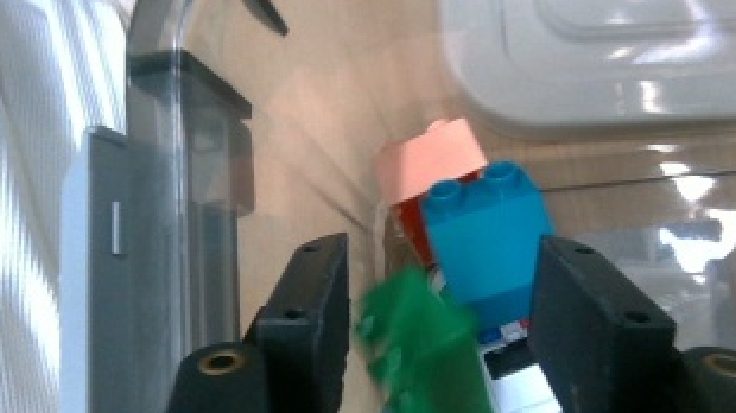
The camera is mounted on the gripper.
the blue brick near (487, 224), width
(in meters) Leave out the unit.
0.032

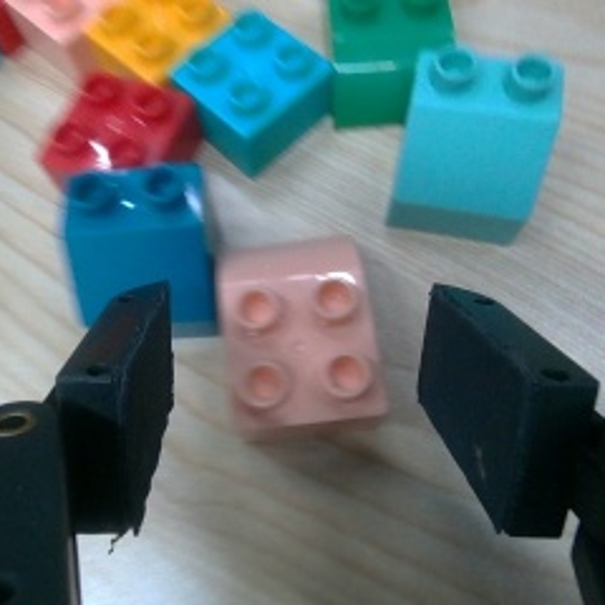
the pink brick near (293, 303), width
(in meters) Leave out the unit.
0.031

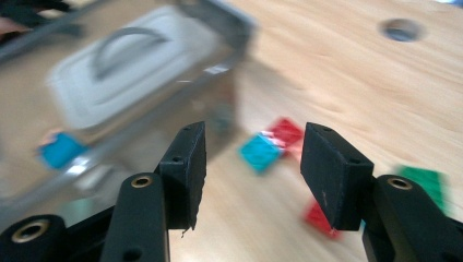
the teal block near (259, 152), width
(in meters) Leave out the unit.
0.031

